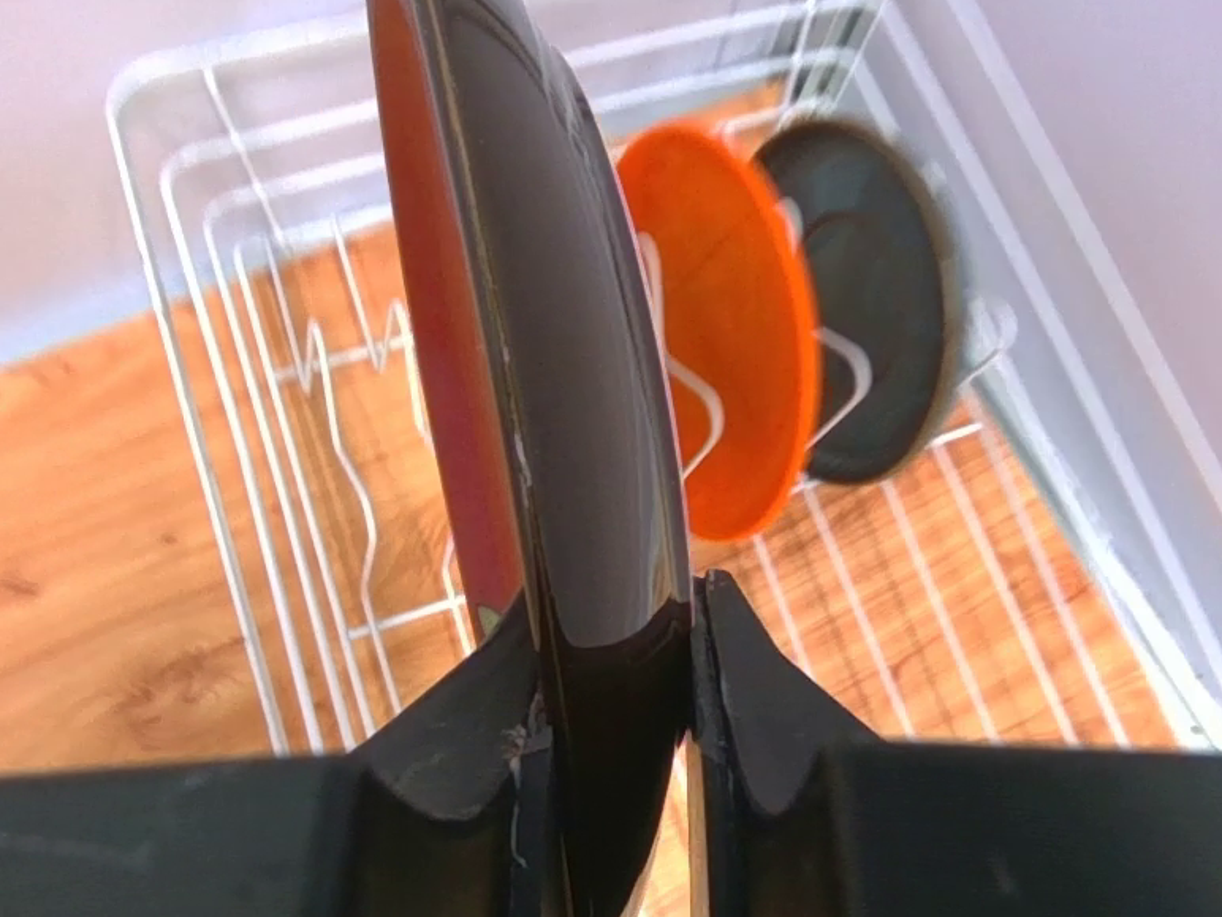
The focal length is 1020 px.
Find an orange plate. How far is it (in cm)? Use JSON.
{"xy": [733, 298], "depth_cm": 35.0}
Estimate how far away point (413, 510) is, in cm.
41.3
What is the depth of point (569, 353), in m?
0.116
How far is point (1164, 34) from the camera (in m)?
0.358
